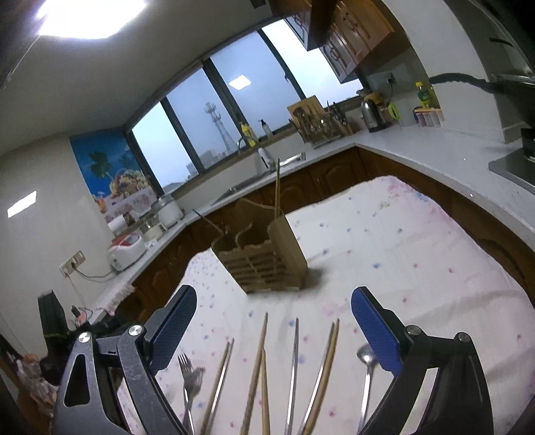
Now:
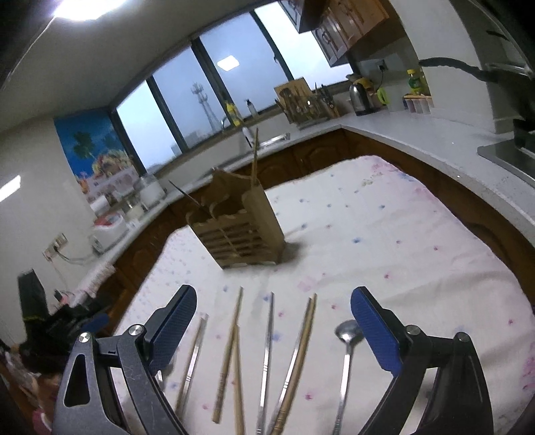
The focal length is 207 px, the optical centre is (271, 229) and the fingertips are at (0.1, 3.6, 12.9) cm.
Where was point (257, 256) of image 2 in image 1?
[282, 282]
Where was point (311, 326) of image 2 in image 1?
[335, 349]
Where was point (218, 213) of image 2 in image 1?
[244, 242]
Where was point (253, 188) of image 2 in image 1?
[277, 219]
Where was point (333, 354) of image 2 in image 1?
[355, 374]
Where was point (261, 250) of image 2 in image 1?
[285, 276]
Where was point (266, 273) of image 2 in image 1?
[290, 299]
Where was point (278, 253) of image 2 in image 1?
[301, 279]
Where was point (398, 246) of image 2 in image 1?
[415, 269]
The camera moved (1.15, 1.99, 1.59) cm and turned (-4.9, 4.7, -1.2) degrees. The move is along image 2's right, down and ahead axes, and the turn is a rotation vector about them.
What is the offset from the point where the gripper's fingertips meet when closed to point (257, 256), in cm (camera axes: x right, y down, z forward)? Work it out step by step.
Same point in image 1: (282, 282)
Lens distortion: small
Corrected for the turn = (282, 282) rotated by (4.9, -4.7, 1.2) degrees = (264, 263)
Parallax in x = 264 - 257 = 7 px, too small to triangulate
Estimated depth ~ 38.2 cm
Right of the camera ~ -2.5 cm
Down from the camera ~ 5.2 cm
From the fingertips = (right, down, depth) - fingertips = (-2.5, 5.2, 38.2) - (0.1, 3.6, 12.9) = (-2.6, 1.6, 25.3) cm
If I closed now, would that point be between the fingertips? no
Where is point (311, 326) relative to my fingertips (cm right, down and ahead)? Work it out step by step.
Same point in image 1: (335, 349)
Lens distortion: too large to triangulate
Estimated depth ~ 23.7 cm
Right of the camera ~ 5.2 cm
Down from the camera ~ 12.3 cm
From the fingertips = (right, down, depth) - fingertips = (5.2, 12.3, 23.7) - (0.1, 3.6, 12.9) = (5.1, 8.7, 10.8) cm
If I closed now, would that point be between the fingertips? no
